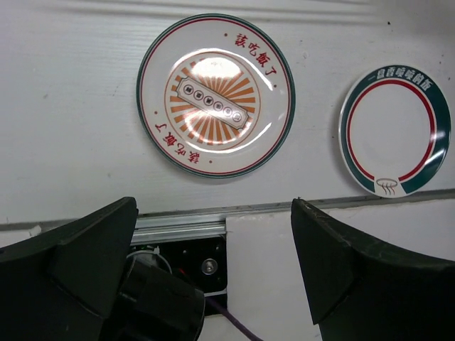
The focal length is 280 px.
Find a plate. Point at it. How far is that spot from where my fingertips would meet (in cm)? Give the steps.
Where the fingertips would meet: pixel (212, 204), depth ≈ 14.9 cm
Plate: pixel (217, 94), depth ≈ 32.0 cm
Ahead = object depth - fingertip depth = 32.0 - 14.9 = 17.1 cm
Right of the fingertips ≈ 0.0 cm
Down from the fingertips ≈ -10.7 cm
Straight-line distance = √(ahead² + right² + down²) = √(17.1² + 0.0² + (-10.7)²) = 20.2 cm
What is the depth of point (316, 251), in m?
0.109
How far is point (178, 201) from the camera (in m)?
0.331
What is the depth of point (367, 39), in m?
0.367
